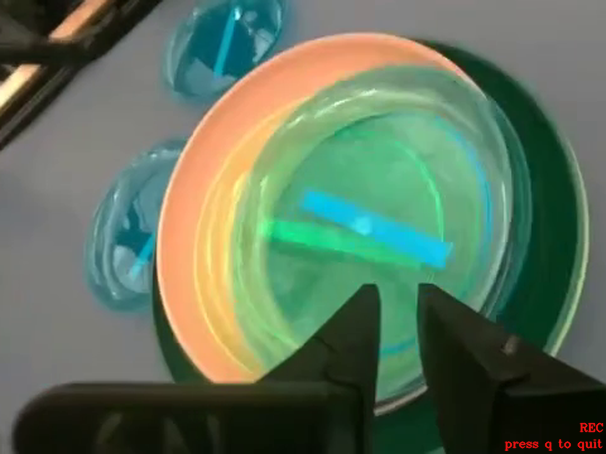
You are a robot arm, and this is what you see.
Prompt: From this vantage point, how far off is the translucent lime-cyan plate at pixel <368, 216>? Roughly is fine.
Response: 9 inches

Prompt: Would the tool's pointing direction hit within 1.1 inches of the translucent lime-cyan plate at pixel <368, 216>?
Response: yes

